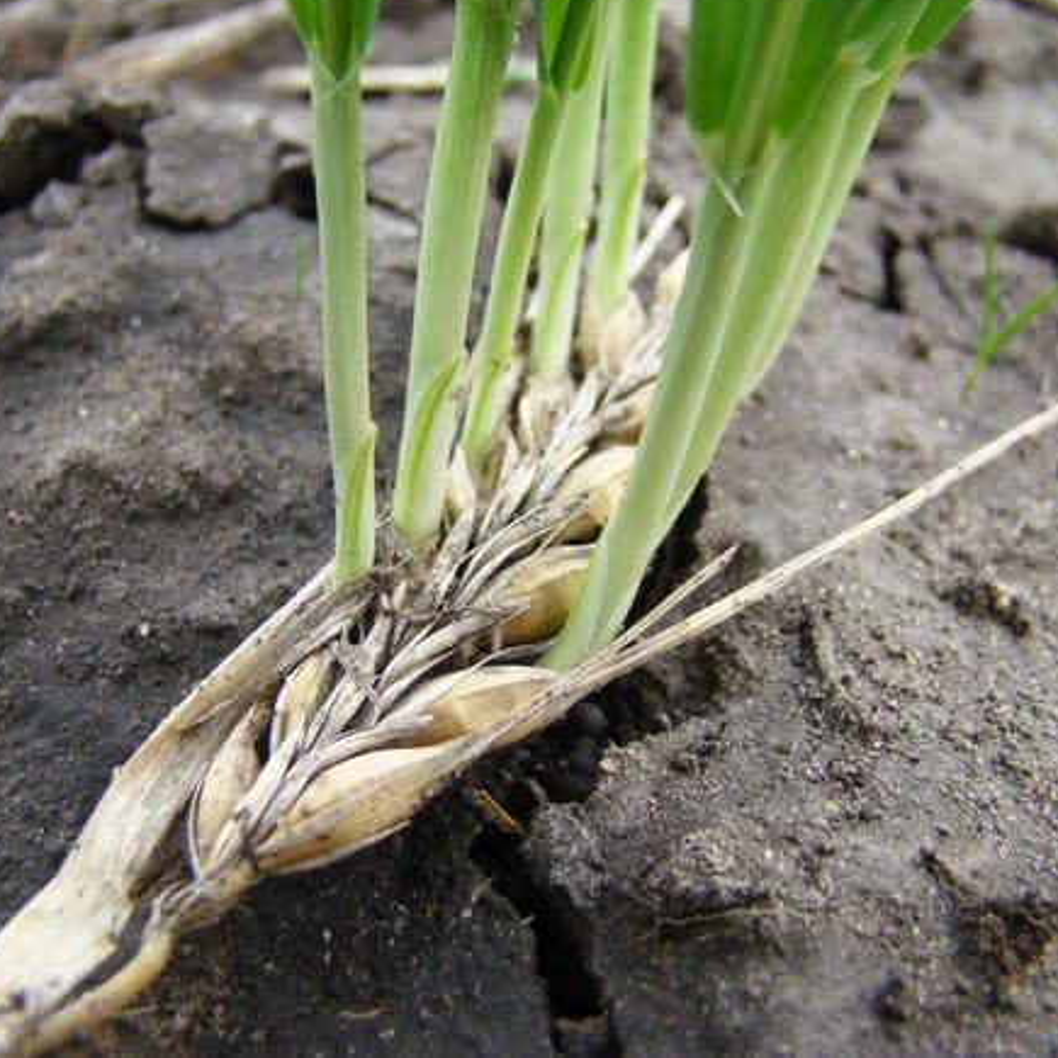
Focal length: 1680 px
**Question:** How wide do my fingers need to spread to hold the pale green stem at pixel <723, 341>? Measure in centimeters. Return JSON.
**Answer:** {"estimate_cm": 0.4}

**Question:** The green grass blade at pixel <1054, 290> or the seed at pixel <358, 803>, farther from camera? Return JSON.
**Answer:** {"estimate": "green grass blade"}

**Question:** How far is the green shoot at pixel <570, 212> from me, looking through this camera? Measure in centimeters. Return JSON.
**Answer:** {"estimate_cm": 8.5}

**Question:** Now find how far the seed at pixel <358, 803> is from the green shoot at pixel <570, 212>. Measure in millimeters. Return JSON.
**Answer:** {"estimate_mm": 34}

